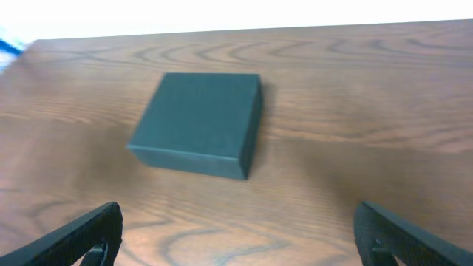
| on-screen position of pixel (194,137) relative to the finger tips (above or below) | above |
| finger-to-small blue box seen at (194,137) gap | 0.30 metres |
